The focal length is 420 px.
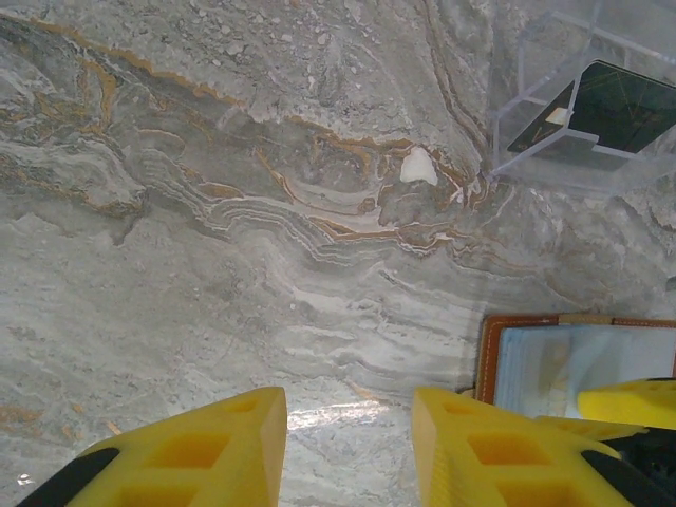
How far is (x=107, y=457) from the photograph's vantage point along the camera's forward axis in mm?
61

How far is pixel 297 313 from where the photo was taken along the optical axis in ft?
0.602

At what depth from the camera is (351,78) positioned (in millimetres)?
183

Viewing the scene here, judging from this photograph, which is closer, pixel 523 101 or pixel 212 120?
pixel 212 120

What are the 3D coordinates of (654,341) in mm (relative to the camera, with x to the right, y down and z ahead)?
(222, 62, 292)

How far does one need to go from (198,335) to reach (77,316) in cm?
4.3

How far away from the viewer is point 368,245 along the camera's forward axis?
0.194m

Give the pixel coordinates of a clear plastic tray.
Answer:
(528,117)

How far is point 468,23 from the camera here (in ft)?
0.673

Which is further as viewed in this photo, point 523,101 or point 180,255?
point 523,101

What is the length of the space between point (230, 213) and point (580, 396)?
227 millimetres

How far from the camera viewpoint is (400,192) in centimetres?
19.9

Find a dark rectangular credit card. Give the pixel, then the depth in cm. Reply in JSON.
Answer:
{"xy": [623, 106], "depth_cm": 20.0}

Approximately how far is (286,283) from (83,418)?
9.1 centimetres

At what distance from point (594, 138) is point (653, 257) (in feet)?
0.501

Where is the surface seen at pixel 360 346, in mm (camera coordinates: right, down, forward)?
(8, 44, 198)

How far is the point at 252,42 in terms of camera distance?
0.164 metres

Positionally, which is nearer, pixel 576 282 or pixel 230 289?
pixel 230 289

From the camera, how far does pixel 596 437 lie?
17.5cm
